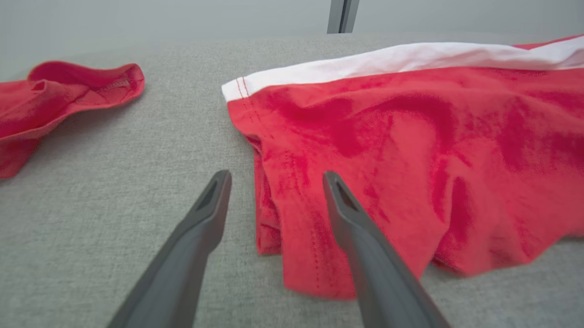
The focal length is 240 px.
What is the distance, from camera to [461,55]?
175mm

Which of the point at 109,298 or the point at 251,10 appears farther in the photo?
the point at 251,10

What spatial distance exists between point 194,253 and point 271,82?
0.422 feet

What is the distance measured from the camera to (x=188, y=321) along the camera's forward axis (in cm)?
6.3

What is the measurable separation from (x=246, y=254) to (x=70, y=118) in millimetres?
180

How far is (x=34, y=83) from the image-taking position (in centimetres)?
13.7

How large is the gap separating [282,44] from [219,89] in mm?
103

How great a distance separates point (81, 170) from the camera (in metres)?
0.143

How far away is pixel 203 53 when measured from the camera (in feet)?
0.802

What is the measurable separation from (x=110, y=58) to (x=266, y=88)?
20.1 cm

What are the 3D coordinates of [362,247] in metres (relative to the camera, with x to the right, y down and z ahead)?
(0.020, 0.024, 0.070)

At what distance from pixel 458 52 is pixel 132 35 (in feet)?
2.033

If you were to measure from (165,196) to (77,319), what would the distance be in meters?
0.065

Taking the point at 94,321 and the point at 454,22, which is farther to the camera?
the point at 454,22

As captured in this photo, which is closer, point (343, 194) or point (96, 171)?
point (343, 194)

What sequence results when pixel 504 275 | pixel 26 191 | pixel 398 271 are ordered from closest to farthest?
pixel 398 271, pixel 504 275, pixel 26 191

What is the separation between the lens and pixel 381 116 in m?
0.139

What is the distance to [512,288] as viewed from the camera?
10.7cm

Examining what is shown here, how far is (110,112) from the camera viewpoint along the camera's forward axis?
0.178 metres

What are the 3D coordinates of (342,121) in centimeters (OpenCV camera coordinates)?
(3.0, -2.6, 14.2)

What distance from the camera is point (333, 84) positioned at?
0.164 meters

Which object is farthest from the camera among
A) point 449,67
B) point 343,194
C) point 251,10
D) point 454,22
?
point 454,22

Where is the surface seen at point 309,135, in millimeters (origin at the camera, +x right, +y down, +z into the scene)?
(11, -18, 149)
